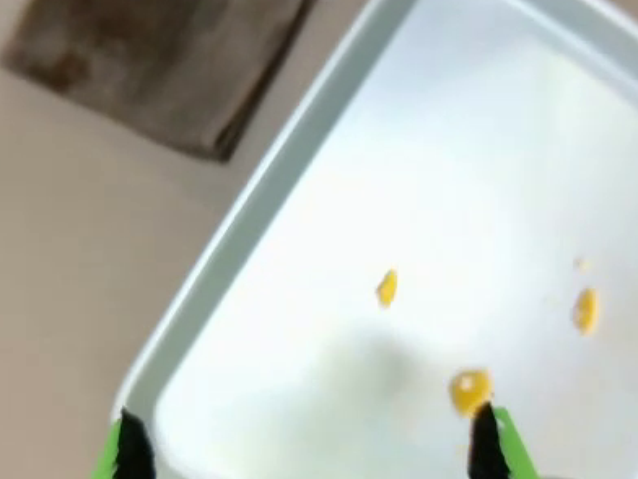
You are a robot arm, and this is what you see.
Prompt: Can you tell if pixel column 537, row 165 is closer to the camera than pixel column 134, row 471? (yes/no)
Response: no

Prompt: Now find how far pixel column 88, row 421 is from pixel column 394, row 470. Measure in cm. Just the number.
Response: 17.3

Prompt: From the camera, how far is pixel column 85, row 191? Measure in cm. Just the number.
Response: 31.8

Prompt: Pixel column 593, row 259 is how far from pixel column 537, row 165? Measure in cm. Just the number.
Response: 6.0

Prompt: How far from the camera would you say pixel column 394, row 470 is? Measure in cm. Just the number.
Response: 29.9

Prompt: Distance between pixel column 85, row 191 and pixel column 104, row 320 please
Measure in cm. Just the number.
Response: 7.4

Prompt: please estimate depth for pixel column 88, row 421
Measure in cm. Just the number.
Response: 31.1

Prompt: What is the distance between the camera and pixel column 593, row 259? Measure in cm. Just the number.
Response: 30.1

